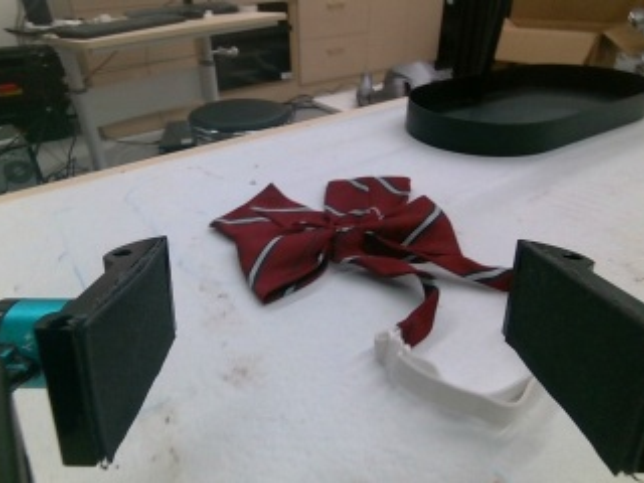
farther from viewpoint point (548,399) vs point (141,153) = point (141,153)
depth separation point (582,373) to point (11,176) (m) = 1.21
distance point (11,176) to point (236,119) (m) = 0.73
depth of point (262,329) (m) = 0.21
point (101,99) depth estimate (m) = 1.68
viewer distance to point (236,119) (m) = 1.23
estimated 3D distance, point (548,399) to point (141,153) (m) = 2.30
